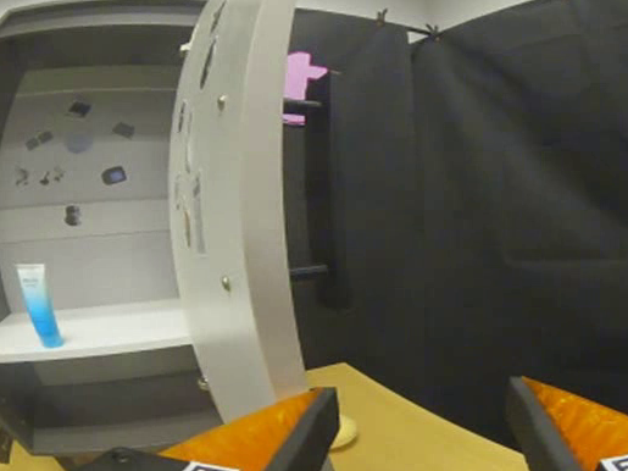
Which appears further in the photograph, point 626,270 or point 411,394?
point 411,394

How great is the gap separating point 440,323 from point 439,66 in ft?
3.220

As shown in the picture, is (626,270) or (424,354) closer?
(626,270)

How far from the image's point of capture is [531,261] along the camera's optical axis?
96.4 cm

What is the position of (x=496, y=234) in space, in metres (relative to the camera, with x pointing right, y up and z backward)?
(0.509, 0.006, -1.037)

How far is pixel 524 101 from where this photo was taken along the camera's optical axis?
971 millimetres

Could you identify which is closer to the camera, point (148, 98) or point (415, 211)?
point (148, 98)

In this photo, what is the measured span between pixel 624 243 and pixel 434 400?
885mm

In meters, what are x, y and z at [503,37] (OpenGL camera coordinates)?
(0.544, 0.735, -1.012)

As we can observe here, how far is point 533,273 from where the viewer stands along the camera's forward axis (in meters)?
0.959

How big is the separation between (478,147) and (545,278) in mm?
476

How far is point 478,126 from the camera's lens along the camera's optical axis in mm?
1064

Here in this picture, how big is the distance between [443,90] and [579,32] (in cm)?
49.0

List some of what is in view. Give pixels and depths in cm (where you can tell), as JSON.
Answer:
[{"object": "white shelf", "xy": [114, 332], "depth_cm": 62.6}, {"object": "blue-and-white tube", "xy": [35, 302]}]

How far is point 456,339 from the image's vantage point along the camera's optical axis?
116.6cm

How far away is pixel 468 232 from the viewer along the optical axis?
1.124 meters

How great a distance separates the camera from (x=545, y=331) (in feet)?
3.066

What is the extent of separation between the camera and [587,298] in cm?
83.8
